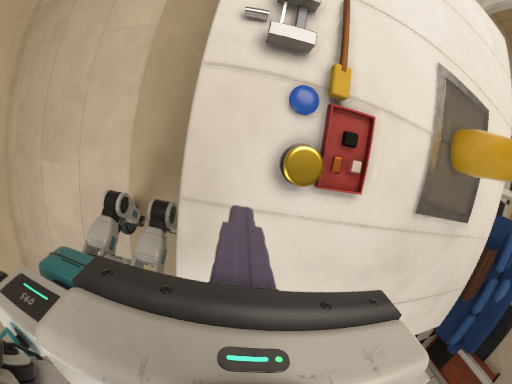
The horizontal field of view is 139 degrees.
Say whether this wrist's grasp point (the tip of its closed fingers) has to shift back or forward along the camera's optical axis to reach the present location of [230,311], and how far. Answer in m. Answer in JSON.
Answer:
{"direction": "back", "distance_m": 0.146}

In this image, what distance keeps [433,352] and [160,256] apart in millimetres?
4619

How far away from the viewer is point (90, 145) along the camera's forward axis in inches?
44.70

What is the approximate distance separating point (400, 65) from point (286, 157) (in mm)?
490

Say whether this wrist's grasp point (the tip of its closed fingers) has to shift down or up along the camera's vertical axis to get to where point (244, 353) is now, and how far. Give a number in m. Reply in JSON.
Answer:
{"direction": "down", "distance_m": 0.017}

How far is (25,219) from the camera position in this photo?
1.21 metres

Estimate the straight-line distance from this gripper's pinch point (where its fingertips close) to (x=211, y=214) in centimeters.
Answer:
35.1

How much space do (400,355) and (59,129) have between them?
1937 millimetres

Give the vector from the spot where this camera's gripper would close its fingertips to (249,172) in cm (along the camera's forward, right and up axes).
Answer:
(31.3, -0.1, 7.3)

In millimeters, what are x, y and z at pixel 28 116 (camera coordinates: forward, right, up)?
(987, -2006, 666)

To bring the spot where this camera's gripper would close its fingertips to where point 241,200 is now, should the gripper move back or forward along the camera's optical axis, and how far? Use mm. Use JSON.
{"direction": "forward", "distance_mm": 330}

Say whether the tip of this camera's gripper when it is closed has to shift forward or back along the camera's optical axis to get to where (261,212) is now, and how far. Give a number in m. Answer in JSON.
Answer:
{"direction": "forward", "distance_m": 0.339}

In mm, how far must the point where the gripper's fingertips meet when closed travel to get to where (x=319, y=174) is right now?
324

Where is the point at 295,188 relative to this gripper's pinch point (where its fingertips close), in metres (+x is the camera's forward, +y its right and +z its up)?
(0.332, 0.117, 0.034)

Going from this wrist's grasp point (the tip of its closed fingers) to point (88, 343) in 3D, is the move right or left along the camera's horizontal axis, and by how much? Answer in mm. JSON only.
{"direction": "left", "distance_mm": 27}

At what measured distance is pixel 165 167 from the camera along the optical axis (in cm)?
120.0

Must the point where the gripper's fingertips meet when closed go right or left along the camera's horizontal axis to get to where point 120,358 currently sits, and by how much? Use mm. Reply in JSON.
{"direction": "left", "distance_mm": 17}

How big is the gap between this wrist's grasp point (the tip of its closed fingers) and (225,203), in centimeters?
33.5

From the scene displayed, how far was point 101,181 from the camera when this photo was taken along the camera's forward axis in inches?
47.49

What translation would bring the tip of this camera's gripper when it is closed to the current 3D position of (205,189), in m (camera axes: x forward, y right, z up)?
(0.317, -0.112, 0.031)
